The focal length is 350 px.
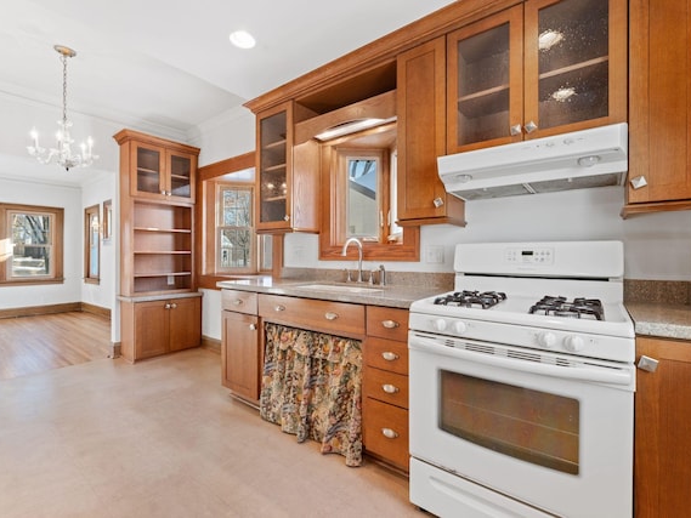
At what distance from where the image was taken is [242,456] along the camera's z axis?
2.11 meters

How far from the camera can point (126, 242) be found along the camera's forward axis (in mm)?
4119

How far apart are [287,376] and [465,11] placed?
2.43 meters

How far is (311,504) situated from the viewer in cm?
170

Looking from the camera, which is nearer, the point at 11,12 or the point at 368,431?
the point at 368,431

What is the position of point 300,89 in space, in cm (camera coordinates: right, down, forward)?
(-35, -132, 271)

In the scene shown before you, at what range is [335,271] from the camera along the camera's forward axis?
297cm

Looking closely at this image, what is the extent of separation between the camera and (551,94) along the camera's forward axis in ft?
5.47

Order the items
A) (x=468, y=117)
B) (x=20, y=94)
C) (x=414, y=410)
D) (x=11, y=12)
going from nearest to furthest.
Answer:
(x=414, y=410), (x=468, y=117), (x=11, y=12), (x=20, y=94)

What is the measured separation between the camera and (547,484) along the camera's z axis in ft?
4.20

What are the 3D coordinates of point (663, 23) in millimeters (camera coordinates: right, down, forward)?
(1290, -954, 1371)

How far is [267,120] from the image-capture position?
3.06 m

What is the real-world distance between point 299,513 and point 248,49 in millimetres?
2787

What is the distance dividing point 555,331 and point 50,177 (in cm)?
837

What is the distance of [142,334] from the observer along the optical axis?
4.05 meters

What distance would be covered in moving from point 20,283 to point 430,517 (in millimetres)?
8468

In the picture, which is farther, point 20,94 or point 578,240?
point 20,94

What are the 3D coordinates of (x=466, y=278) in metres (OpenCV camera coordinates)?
(0.73, 0.12, 2.07)

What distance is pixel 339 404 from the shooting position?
210 centimetres

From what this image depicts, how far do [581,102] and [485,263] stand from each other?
2.97ft

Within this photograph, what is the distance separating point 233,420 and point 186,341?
2.21 m

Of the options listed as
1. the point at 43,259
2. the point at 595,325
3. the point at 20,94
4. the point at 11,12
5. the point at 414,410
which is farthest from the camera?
the point at 43,259
